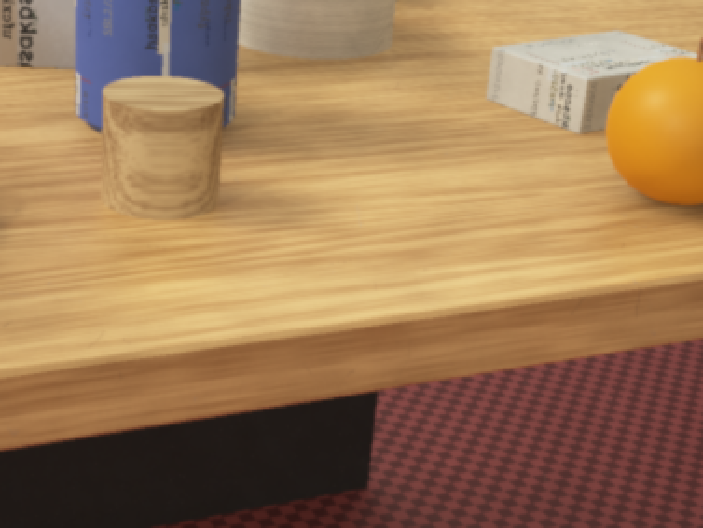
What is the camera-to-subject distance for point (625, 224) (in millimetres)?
624

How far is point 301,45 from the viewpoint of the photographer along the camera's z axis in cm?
84.3

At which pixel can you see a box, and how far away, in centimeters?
(571, 75), 73.7 centimeters

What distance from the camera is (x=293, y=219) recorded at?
1.965 ft

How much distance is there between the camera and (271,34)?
2.776 feet

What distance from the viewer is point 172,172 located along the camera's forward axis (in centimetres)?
57.9

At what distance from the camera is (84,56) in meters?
0.671

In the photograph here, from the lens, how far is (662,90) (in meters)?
0.623

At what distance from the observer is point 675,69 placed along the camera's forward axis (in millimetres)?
629

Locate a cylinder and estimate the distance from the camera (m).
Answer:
(161, 148), 0.574 m
